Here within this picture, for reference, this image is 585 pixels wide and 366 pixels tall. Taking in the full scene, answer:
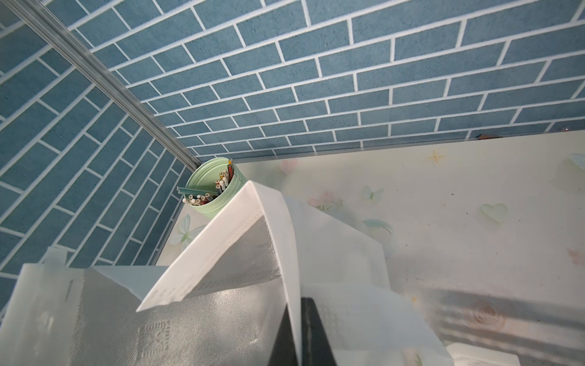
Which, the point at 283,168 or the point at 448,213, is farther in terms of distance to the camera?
the point at 283,168

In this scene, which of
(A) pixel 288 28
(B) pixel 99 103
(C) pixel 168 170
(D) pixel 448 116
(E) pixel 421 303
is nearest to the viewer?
(E) pixel 421 303

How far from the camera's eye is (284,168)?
22.30 inches

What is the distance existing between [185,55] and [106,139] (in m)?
0.292

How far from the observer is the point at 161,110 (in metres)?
0.577

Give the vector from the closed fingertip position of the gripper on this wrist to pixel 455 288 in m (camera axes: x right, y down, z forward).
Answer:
(0.244, 0.089, 0.218)

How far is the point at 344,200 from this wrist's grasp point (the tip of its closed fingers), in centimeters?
37.5

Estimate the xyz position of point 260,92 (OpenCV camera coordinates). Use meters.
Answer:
(-0.079, -0.204, 0.464)

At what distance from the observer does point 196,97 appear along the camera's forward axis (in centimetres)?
51.2

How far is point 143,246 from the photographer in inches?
22.69

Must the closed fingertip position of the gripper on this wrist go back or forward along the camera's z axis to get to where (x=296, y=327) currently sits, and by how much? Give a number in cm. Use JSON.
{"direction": "back", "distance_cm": 2.1}

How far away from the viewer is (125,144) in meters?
0.548

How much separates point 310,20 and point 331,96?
13.6 centimetres

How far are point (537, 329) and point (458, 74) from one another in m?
0.364

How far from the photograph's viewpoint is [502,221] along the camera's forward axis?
0.337m

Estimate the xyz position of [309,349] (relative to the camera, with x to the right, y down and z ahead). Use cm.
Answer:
(0.4, 4.7, 6.5)

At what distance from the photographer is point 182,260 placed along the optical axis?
84mm

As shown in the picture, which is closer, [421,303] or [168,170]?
[421,303]

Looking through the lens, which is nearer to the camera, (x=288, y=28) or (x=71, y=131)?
(x=288, y=28)

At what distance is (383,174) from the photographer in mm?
456

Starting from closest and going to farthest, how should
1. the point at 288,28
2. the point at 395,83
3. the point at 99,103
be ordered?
1. the point at 288,28
2. the point at 395,83
3. the point at 99,103

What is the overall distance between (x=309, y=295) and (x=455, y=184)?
44.5 cm

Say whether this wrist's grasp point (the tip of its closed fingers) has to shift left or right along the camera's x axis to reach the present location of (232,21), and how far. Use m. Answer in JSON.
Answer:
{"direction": "left", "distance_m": 0.110}

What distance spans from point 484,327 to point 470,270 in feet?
0.234

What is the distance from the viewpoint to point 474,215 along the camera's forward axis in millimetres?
355

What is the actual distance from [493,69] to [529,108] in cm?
11.0

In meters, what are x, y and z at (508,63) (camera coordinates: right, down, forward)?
(0.336, -0.185, 0.323)
